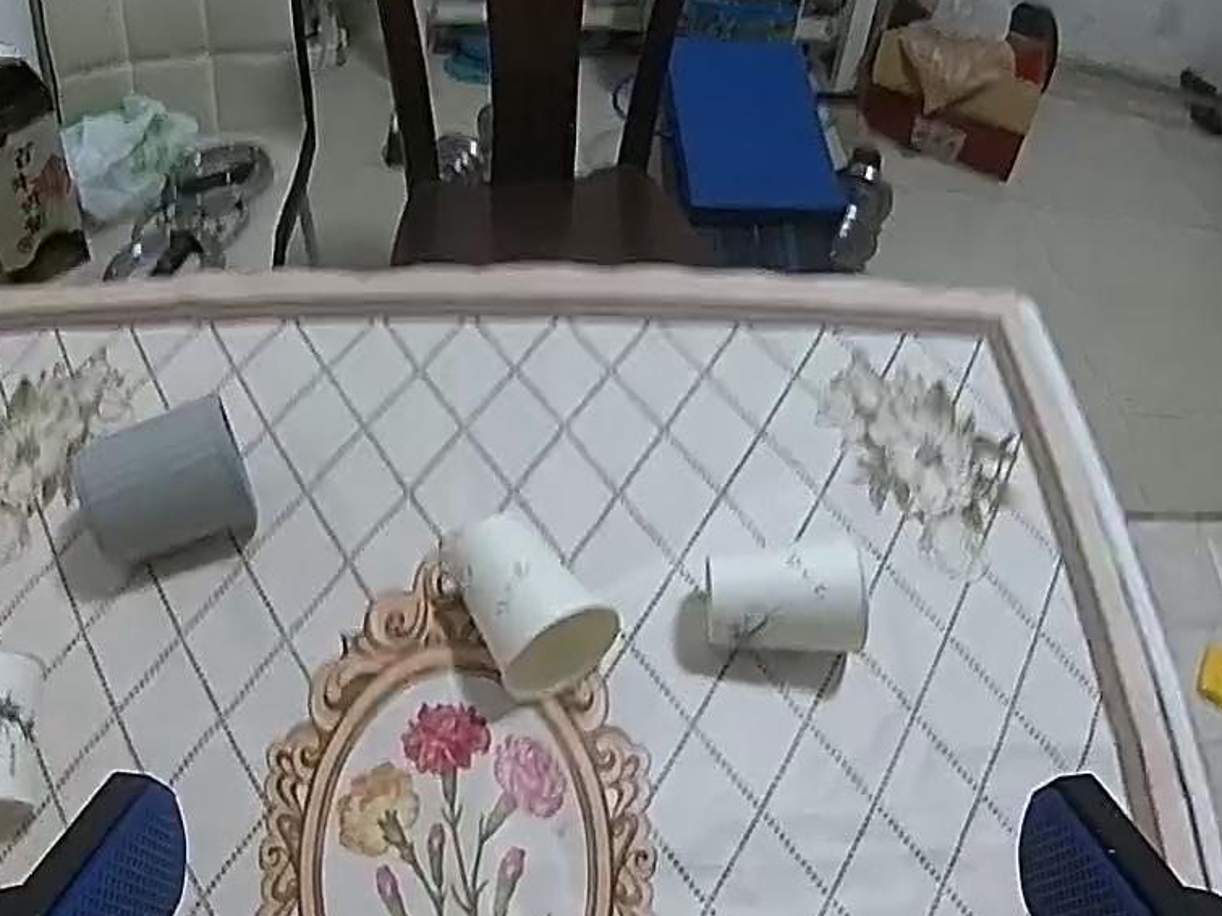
Input: Is a right pan the correct fix for the grey ribbed mug being off-centre?
(A) no (B) yes
Output: (A)
Input: Would you be wrong to say the grey ribbed mug is in neither the centre nor the left of the picture?
(A) yes (B) no
Output: (A)
